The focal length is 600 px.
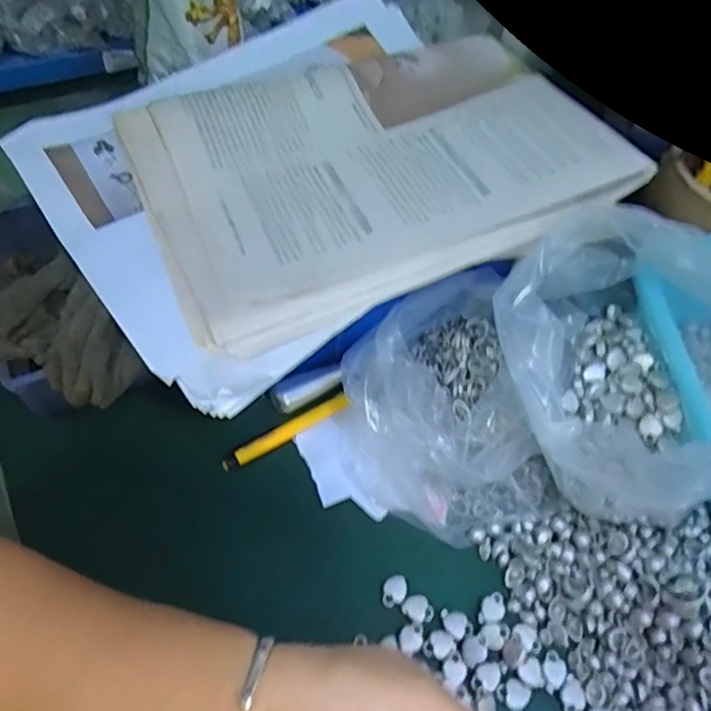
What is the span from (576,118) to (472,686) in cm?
33.9

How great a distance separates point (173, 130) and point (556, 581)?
0.350 meters

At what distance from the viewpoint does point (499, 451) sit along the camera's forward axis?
1.122ft

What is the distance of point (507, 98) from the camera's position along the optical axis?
395mm

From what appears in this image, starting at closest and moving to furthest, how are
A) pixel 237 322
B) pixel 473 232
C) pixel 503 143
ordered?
1. pixel 237 322
2. pixel 473 232
3. pixel 503 143

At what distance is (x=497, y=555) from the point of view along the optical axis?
13.76 inches

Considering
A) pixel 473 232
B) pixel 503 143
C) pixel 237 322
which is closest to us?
pixel 237 322

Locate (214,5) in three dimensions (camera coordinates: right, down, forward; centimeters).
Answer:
(-30.6, -75.9, 129.1)

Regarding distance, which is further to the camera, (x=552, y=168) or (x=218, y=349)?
(x=552, y=168)

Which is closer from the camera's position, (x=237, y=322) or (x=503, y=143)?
(x=237, y=322)

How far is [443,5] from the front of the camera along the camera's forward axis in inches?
65.84

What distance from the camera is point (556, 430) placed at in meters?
0.337

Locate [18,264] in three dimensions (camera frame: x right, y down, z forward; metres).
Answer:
(-0.192, -0.052, 0.340)

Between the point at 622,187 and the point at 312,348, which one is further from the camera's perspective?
the point at 622,187

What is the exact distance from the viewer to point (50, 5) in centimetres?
138.3

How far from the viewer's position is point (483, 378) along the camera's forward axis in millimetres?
372

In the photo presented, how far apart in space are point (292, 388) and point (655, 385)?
0.726ft

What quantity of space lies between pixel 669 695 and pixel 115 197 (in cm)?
40.9

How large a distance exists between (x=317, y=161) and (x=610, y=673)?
0.336 m

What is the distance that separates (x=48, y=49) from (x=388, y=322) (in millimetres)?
1558

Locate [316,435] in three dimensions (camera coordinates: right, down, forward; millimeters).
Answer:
(-25, 51, 380)

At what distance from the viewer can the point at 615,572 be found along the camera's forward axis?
333mm

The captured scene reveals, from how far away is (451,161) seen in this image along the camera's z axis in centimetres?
36.7
